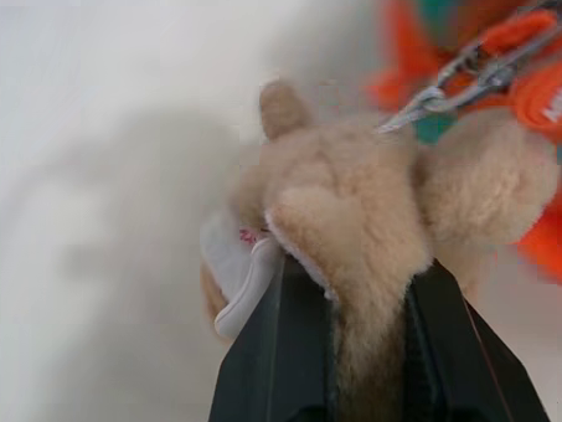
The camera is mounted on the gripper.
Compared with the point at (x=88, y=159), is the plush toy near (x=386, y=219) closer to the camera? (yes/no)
Yes.
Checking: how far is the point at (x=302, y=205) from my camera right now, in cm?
Approximately 7.2 cm.
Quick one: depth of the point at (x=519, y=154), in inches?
About 3.1 in from the camera.
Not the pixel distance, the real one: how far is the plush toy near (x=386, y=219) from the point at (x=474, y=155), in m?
My estimate is 0.019 m.
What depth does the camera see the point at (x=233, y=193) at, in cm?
Close to 11.4 cm.
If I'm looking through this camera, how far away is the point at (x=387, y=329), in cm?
About 7.0 cm.
